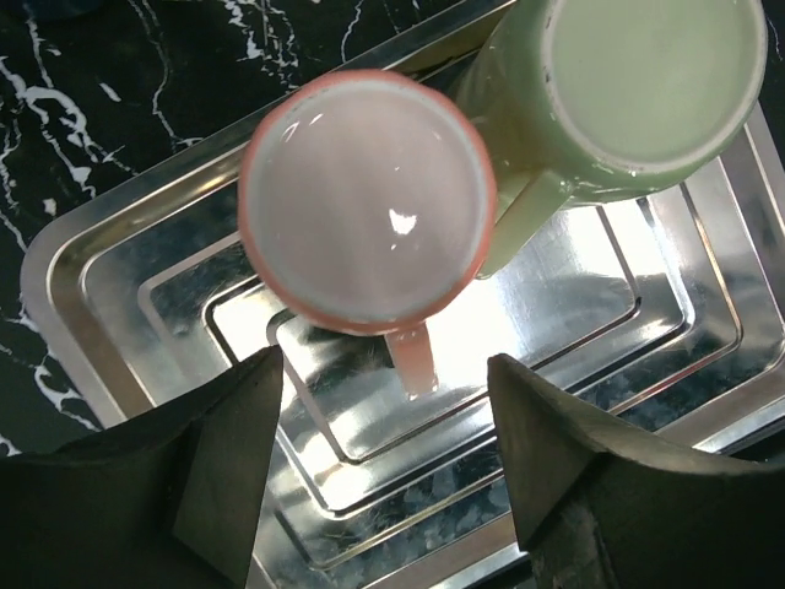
Operator: If you extend the line from the pink mug at (366, 203) through the adjacent green mug at (638, 74) beyond the adjacent green mug at (638, 74), does it keep heading right or left horizontally?
Robot: Right.
Operator: If we cropped this photo down to only its right half, would the adjacent green mug at (638, 74) still be in it?
Robot: Yes.
